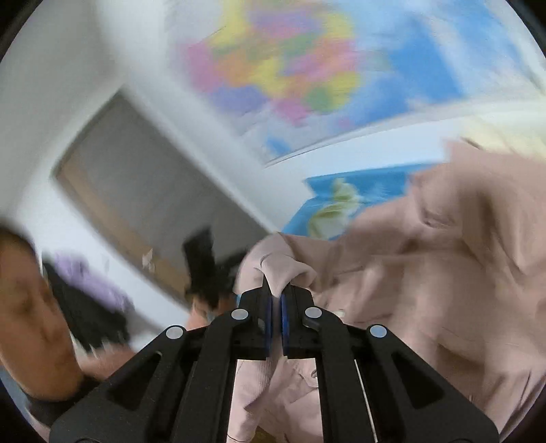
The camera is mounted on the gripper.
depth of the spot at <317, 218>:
1.9 ft.
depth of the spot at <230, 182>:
5.0 ft.
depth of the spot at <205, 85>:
2.0 ft.
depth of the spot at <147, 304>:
4.4 ft.
